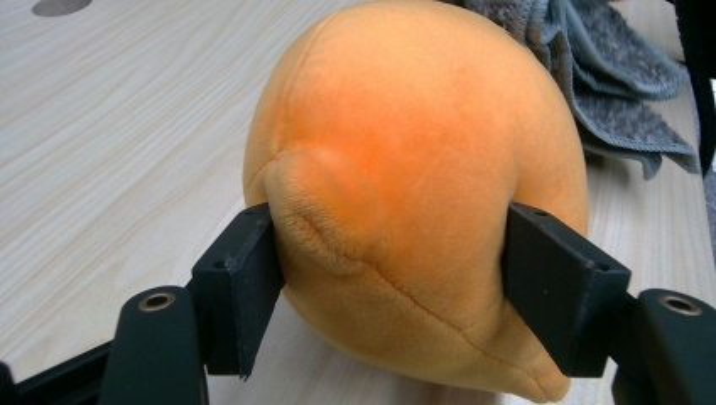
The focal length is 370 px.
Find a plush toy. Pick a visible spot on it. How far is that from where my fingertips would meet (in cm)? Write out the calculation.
Where the fingertips would meet: at (389, 227), depth ~ 11.4 cm
Plush toy: at (414, 130), depth ~ 8.2 cm
Forward = object depth - fingertip depth = 8.2 - 11.4 = -3.2 cm
Right of the fingertips ~ 0.3 cm
Down from the fingertips ~ -2.4 cm
Distance = sqrt(forward**2 + right**2 + down**2) = sqrt((-3.2)**2 + 0.3**2 + (-2.4)**2) = 4.0 cm
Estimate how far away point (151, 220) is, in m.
0.190
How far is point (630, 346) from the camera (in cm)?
6.3
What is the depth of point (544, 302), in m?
0.078
